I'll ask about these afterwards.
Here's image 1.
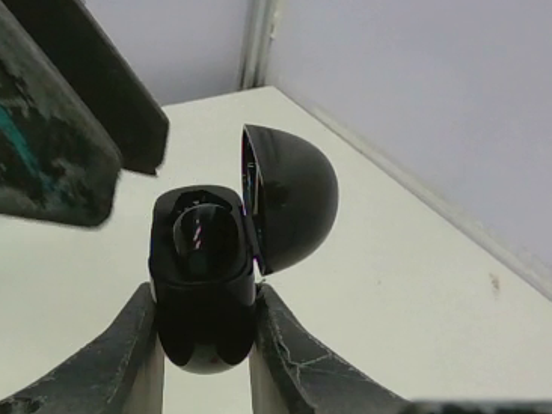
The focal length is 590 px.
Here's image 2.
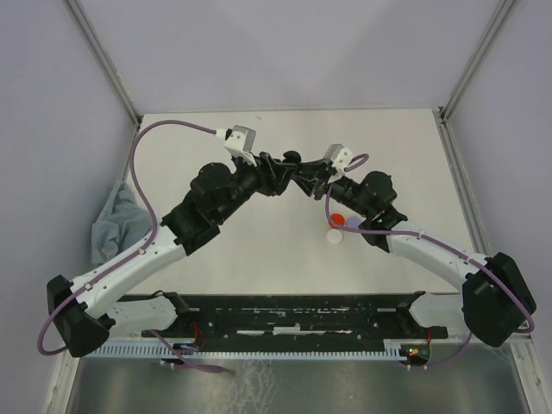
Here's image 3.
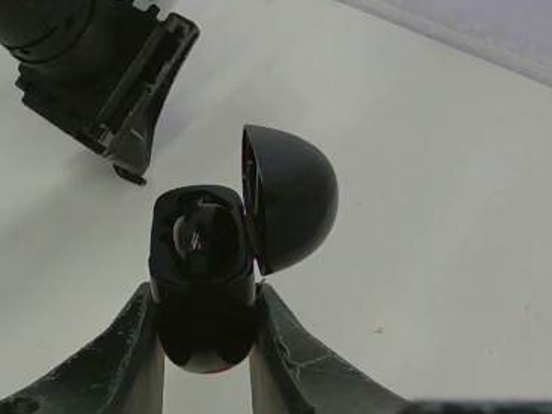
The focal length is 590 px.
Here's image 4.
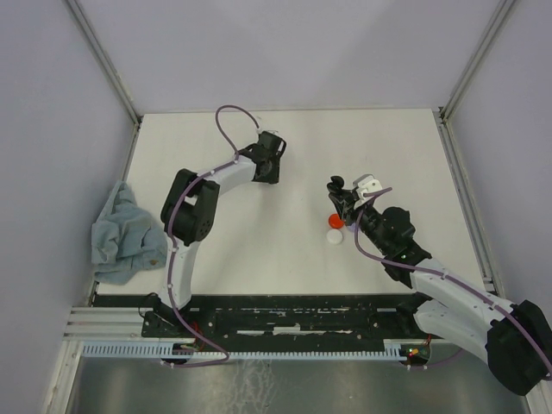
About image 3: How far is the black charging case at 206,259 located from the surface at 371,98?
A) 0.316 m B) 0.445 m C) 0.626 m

B

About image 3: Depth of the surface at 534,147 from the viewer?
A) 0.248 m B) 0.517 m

B

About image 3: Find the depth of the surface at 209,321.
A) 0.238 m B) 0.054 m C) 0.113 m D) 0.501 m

C

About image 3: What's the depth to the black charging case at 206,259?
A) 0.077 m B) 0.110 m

B

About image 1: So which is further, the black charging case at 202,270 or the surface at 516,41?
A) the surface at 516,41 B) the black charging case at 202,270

A

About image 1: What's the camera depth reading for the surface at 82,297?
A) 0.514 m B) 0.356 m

A

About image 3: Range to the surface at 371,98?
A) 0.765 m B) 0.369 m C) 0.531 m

C

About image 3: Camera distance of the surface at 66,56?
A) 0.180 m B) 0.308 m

B

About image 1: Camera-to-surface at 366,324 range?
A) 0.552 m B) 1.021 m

A

